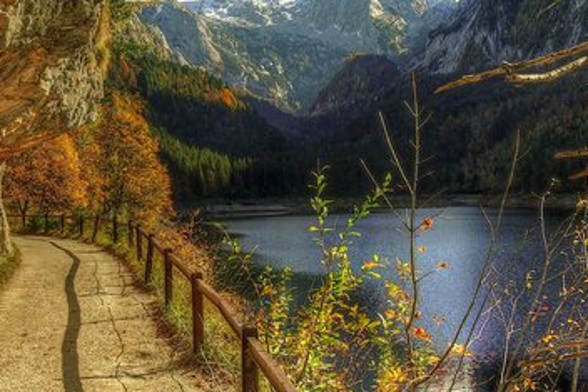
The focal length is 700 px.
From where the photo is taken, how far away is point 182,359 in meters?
9.45

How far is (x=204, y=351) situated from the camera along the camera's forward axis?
30.6 feet

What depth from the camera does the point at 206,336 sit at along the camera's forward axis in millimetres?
9970

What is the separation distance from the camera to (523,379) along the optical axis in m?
6.31

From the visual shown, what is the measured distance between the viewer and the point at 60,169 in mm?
37627

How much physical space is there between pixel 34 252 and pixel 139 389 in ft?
52.9

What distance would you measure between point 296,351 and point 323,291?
1372 mm

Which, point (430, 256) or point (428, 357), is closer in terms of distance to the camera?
point (428, 357)

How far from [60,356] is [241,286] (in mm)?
15220

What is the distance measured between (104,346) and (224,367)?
2.45 m

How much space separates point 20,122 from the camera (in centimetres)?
1669

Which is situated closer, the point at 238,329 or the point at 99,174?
the point at 238,329

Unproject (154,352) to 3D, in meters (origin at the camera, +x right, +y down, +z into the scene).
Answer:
(-1.94, 2.18, 9.93)

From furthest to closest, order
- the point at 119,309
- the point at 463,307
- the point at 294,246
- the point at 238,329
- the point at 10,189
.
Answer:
the point at 294,246, the point at 10,189, the point at 463,307, the point at 119,309, the point at 238,329

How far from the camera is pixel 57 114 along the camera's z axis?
17221mm

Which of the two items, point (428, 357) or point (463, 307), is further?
point (463, 307)

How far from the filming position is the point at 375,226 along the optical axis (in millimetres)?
69661

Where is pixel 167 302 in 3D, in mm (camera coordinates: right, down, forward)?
(-2196, 1856, 12363)

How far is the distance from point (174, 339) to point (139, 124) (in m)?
30.1

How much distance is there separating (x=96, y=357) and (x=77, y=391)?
152 cm

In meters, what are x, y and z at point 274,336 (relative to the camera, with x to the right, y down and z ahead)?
(-0.24, 1.78, 9.04)

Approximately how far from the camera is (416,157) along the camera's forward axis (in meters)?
4.90

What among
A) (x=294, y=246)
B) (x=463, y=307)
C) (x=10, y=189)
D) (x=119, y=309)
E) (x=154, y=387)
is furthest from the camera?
(x=294, y=246)
